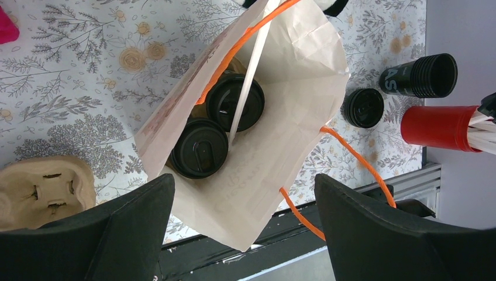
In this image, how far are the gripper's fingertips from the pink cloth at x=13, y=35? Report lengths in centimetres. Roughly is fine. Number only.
41

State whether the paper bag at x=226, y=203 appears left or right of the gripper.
left

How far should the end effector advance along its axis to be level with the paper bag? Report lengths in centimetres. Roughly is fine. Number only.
6

